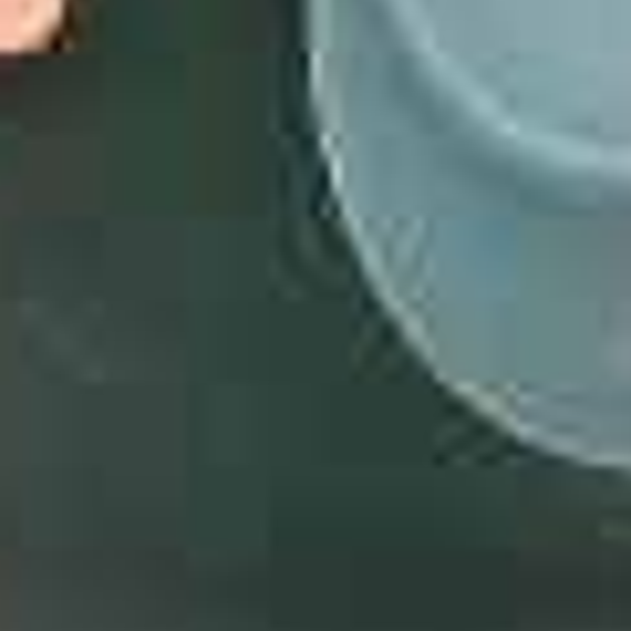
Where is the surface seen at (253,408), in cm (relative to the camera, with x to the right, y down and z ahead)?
(-1.4, 1.5, 27.8)

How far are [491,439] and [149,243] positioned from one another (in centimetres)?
8.3

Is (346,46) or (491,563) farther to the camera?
(491,563)

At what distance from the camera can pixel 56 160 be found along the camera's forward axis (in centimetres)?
25.3

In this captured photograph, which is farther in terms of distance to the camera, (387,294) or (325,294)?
(325,294)

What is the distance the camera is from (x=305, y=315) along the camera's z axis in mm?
269

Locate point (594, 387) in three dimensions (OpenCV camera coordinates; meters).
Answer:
(0.047, 0.009, 0.213)

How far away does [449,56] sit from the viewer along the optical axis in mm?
238

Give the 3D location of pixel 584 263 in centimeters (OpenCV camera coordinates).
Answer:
(5.0, -0.7, 23.2)

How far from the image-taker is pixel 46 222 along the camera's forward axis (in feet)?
0.85

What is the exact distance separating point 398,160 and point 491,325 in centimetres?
2.7

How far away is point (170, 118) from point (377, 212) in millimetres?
64

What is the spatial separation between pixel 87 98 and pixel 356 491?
9.2 cm

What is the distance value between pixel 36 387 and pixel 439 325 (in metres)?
0.11

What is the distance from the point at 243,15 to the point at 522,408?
8.1 centimetres

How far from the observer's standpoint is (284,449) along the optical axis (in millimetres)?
283

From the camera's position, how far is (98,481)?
0.939 feet

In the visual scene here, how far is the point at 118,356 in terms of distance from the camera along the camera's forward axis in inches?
10.74

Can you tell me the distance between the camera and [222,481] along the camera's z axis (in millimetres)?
287

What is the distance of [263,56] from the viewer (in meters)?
0.24

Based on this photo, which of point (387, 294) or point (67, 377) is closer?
point (387, 294)
